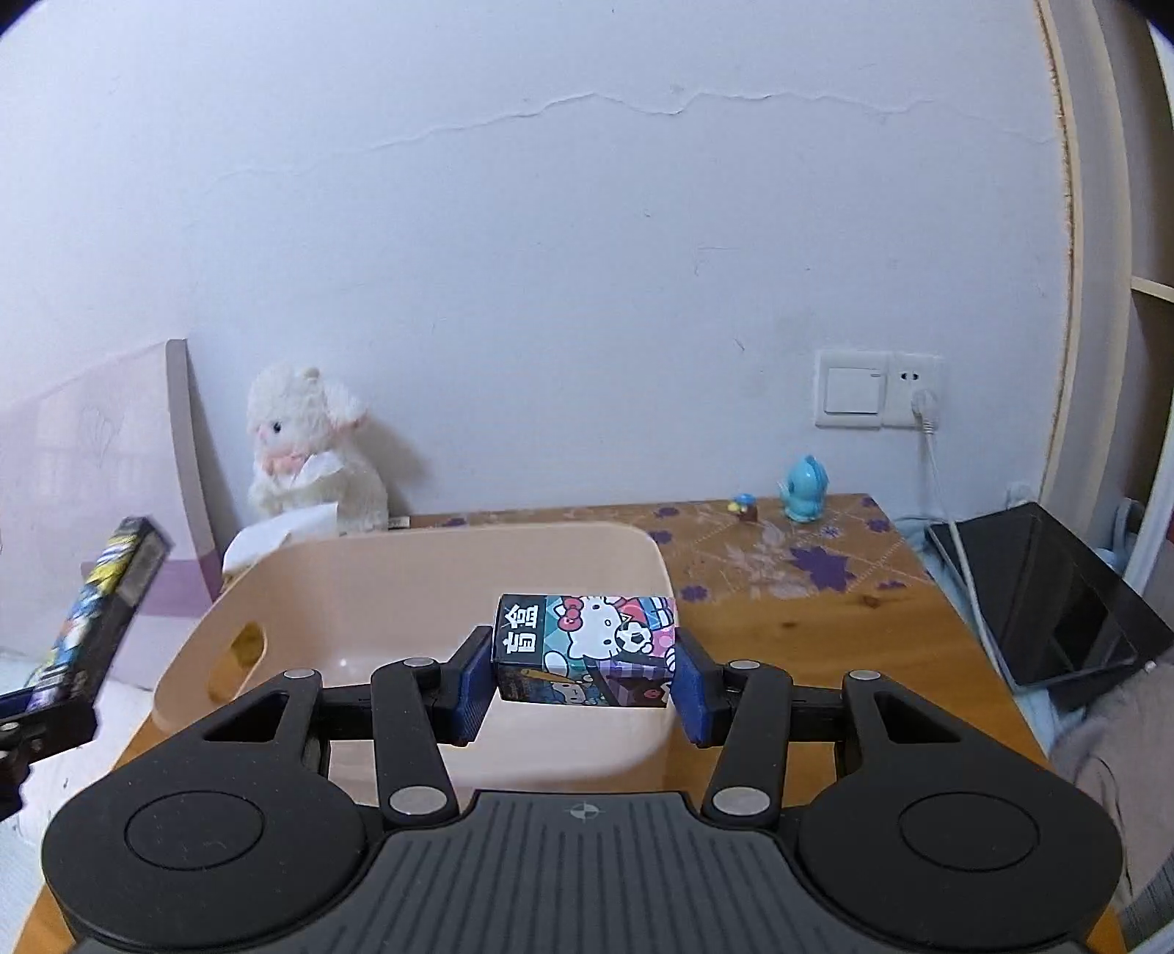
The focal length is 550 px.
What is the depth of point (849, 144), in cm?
43.3
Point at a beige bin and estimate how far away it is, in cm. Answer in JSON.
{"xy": [344, 607], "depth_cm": 40.4}
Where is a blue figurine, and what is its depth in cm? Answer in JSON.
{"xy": [805, 488], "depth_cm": 54.8}
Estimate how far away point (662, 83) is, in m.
0.423
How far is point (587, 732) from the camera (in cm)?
34.9
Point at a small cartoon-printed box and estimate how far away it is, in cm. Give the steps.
Pixel: (564, 650)
Opposite edges: (582, 705), (585, 595)
Apparent size = sqrt((585 - 582)^2 + (705 - 595)^2) = 110 px
Physical size: about 2.6 cm
Distance = focal length * physical size / apparent size = 550 * 2.6 / 110 = 13.0 cm
